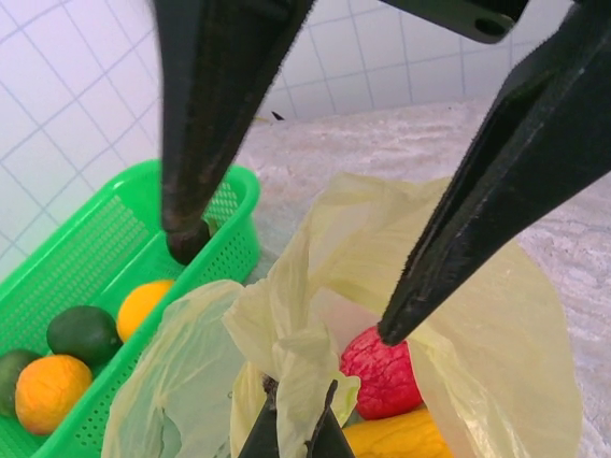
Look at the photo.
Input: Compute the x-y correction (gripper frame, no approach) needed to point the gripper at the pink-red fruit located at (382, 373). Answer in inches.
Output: The alignment correction needed for the pink-red fruit located at (382, 373) in the tool frame is 2.6 in right and 5.5 in down.
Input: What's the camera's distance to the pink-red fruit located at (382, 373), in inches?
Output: From the lens, the pink-red fruit located at (382, 373) is about 12.0 in away.
